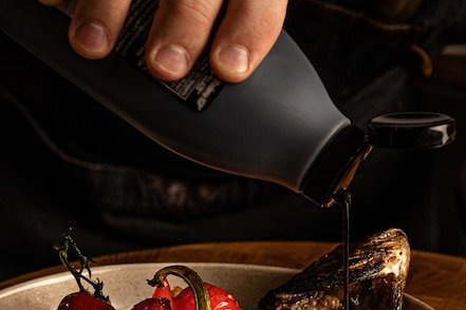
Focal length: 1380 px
From one end to the other, the black bottle cap seen at (411, 130) is roughly 37 mm.
